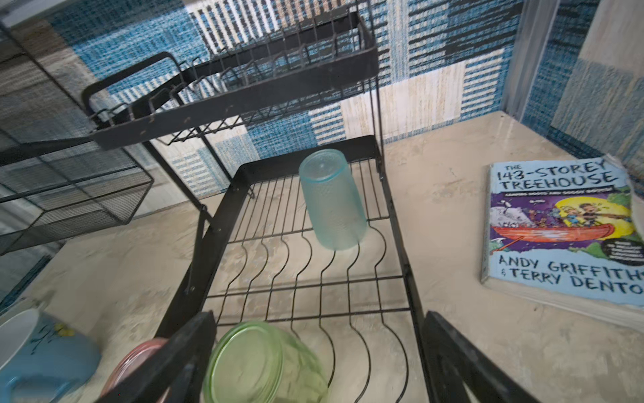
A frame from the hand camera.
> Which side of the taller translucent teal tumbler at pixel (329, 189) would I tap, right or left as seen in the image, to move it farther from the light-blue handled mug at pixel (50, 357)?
left
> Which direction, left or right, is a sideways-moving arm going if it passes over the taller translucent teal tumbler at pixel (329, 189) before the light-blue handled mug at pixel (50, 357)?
left
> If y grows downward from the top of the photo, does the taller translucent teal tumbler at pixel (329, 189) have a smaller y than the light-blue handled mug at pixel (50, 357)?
yes
